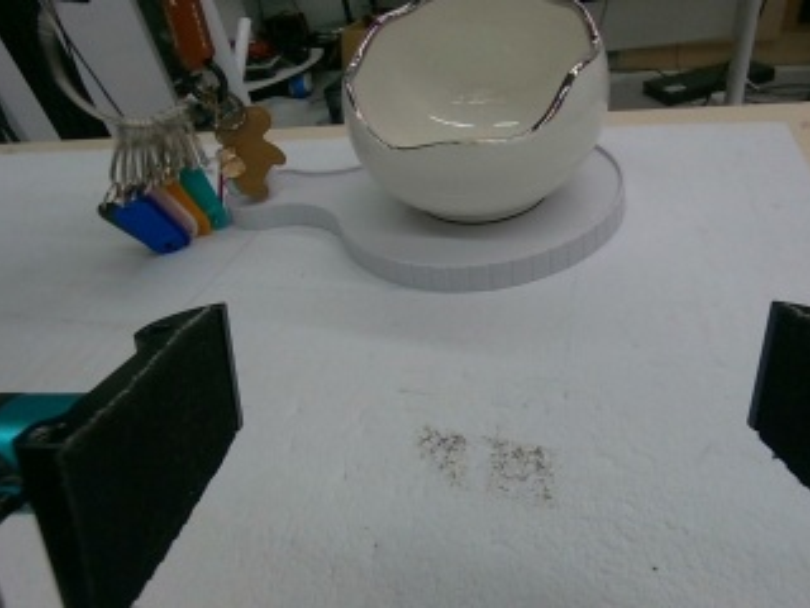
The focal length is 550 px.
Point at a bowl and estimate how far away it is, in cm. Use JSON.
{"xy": [474, 105], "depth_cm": 32.7}
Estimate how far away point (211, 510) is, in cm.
19.6
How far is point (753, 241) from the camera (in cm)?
26.8
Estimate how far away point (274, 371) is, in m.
0.25
